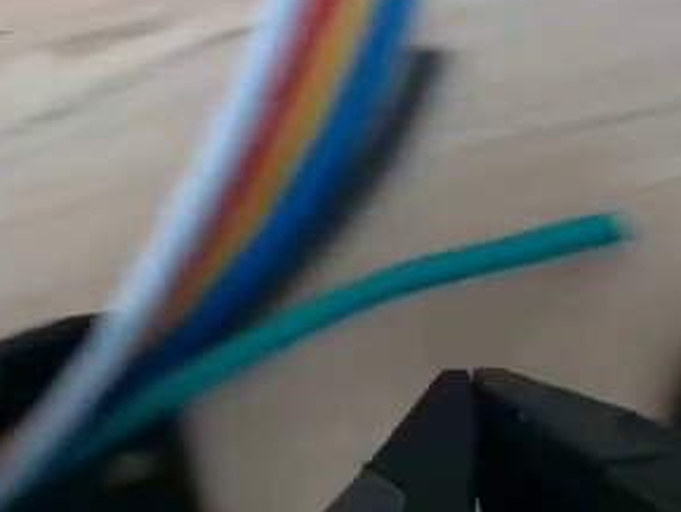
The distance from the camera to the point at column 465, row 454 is 0.074 metres.
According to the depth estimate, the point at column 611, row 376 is 0.112 metres from the camera.
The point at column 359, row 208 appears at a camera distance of 0.120 metres.
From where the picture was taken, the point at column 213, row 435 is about 0.127 metres away.
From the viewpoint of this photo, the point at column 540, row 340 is 0.115 metres away.
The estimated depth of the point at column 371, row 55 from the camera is 0.118 metres.
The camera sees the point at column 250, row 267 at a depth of 0.123 metres.
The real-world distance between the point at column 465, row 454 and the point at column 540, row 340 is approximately 0.045 metres.
